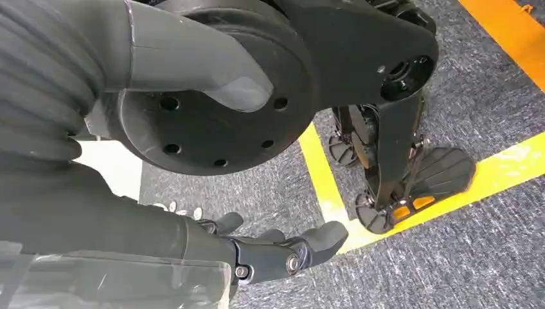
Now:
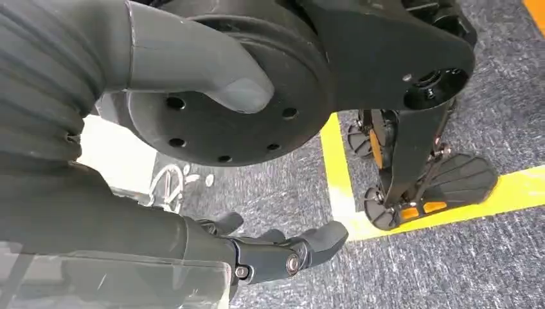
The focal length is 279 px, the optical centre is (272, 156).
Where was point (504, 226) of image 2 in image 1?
[491, 209]
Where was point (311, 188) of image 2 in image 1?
[301, 204]
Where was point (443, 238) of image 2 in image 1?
[437, 231]
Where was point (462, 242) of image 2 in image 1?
[456, 232]
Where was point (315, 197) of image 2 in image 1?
[306, 212]
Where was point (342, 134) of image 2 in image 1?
[324, 147]
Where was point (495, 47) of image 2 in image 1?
[448, 47]
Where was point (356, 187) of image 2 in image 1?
[345, 196]
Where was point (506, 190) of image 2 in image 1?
[485, 175]
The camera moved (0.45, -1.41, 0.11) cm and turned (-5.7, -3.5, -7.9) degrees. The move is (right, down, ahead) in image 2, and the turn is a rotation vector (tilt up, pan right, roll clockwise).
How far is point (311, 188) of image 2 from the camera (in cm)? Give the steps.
Match in image 1: (301, 204)
Lens distortion: small
With the camera's turn undone = (301, 204) rotated by (5.7, 3.5, 7.9) degrees = (313, 181)
Disparity in y = 181 - 188 = -7 px, too small to triangulate
Depth ≈ 57.3 cm
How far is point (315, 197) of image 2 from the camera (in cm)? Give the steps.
Match in image 1: (306, 212)
Lens distortion: small
With the camera's turn undone = (306, 212) rotated by (5.7, 3.5, 7.9) degrees = (317, 189)
Disparity in y = 189 - 197 = -8 px, too small to triangulate
Depth ≈ 56.1 cm
